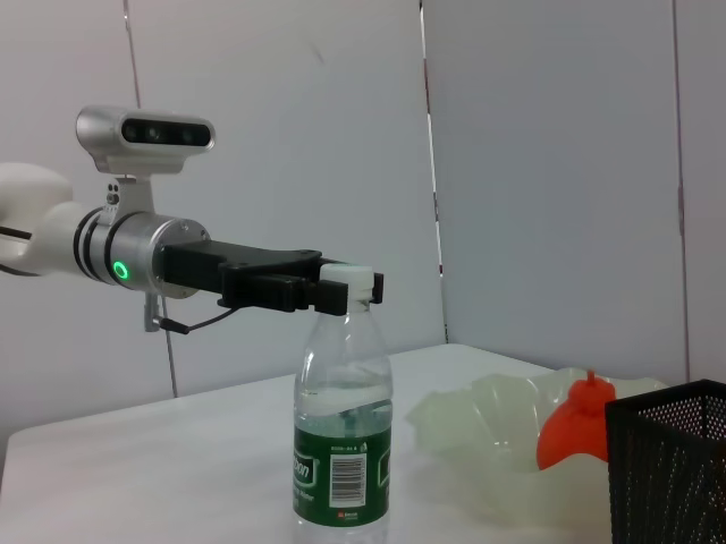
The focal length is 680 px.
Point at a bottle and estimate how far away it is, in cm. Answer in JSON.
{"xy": [344, 384], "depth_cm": 39.0}
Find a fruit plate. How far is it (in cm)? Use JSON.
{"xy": [480, 427], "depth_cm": 57.5}
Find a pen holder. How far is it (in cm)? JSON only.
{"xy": [666, 435], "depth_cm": 32.3}
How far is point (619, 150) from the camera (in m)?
0.74
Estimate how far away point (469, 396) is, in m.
0.59
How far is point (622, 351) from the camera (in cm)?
77.3
